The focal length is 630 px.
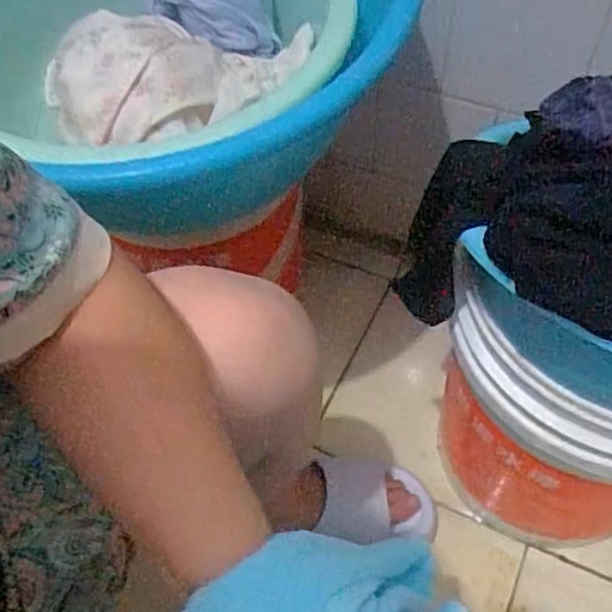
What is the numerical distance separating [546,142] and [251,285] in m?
0.263

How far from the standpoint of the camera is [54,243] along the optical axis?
298 mm

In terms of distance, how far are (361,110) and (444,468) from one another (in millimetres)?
534

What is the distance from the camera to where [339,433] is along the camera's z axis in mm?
859

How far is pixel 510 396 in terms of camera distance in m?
0.514

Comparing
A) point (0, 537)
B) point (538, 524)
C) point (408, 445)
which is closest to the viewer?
point (0, 537)

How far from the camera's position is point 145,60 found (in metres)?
0.531

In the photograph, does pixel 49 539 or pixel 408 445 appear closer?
pixel 49 539

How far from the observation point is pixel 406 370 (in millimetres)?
855

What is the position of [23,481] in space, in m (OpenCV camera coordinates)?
(-0.166, 0.104, 0.372)

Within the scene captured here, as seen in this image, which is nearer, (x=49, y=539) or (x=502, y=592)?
(x=49, y=539)

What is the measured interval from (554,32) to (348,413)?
52.7 centimetres

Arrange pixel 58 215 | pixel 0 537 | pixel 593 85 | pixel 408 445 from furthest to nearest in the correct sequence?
pixel 408 445 > pixel 593 85 > pixel 0 537 > pixel 58 215

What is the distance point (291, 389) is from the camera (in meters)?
0.394

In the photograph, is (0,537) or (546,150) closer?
(0,537)

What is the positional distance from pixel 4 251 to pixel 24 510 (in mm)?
182

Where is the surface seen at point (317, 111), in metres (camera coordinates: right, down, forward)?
(0.008, -0.133, 0.439)

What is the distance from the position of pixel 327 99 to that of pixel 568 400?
10.82 inches

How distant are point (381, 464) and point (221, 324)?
0.479 meters

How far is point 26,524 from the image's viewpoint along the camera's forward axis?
383mm

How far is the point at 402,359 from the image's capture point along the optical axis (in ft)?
2.807

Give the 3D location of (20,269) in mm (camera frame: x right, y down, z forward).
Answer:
(-128, -16, 286)

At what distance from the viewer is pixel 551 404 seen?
47.5 cm
